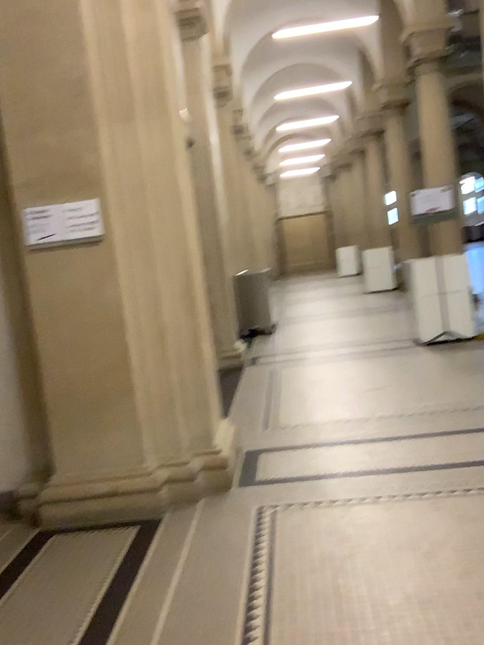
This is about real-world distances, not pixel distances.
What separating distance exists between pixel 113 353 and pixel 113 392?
225 mm

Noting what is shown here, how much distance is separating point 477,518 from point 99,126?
2867 mm

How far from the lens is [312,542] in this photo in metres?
3.60

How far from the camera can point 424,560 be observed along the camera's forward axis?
327 centimetres

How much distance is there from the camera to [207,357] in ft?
15.8

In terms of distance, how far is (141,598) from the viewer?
320 cm

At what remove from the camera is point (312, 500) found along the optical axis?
13.8ft

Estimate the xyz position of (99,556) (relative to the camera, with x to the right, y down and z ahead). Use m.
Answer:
(-0.71, 1.17, 3.72)

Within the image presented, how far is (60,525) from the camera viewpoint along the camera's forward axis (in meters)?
4.20

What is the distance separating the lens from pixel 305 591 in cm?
310

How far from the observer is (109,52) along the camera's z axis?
13.9ft

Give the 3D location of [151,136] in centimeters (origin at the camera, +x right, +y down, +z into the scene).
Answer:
(-54, -111, 443)

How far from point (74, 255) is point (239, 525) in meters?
1.72

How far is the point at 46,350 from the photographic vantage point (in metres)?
4.25

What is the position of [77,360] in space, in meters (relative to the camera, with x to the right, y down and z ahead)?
(-0.93, 0.22, 4.22)

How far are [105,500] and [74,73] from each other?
2413 mm
